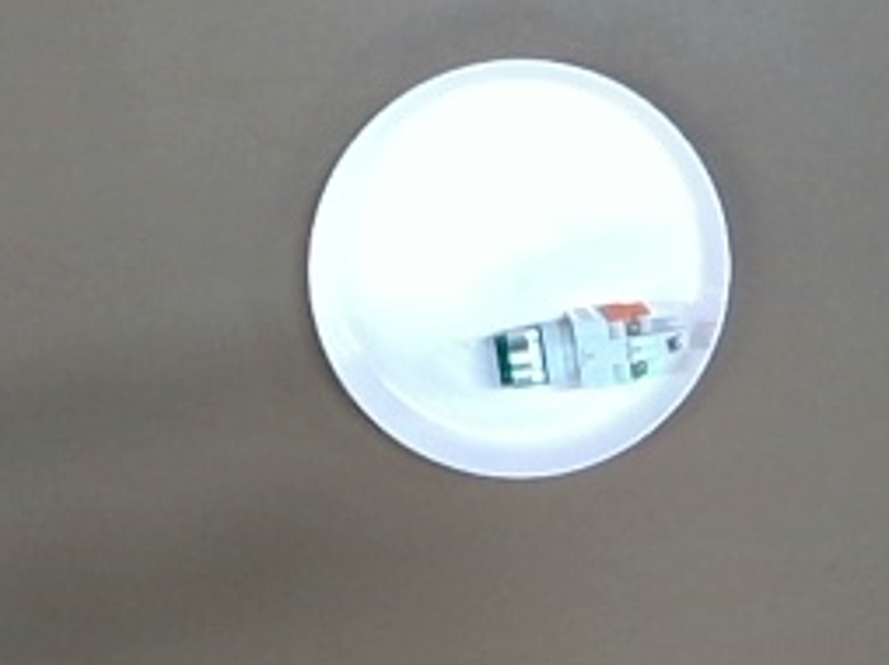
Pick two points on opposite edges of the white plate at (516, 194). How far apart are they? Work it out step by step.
Physical size ≈ 18.5 cm
Edges: (452, 466), (583, 71)
Size in the image = sqrt((583 - 452)^2 + (466 - 71)^2) = 416 px
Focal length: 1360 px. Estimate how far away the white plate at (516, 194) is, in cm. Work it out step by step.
Depth = focal length * physical size / size in the image = 1360 * 18.5 / 416 = 60.5 cm
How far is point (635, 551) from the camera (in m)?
0.625
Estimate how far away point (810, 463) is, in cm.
61.8
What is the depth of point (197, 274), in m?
0.615
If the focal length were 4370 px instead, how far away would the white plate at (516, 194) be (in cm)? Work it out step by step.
Depth = focal length * physical size / size in the image = 4370 * 18.5 / 416 = 194.3 cm
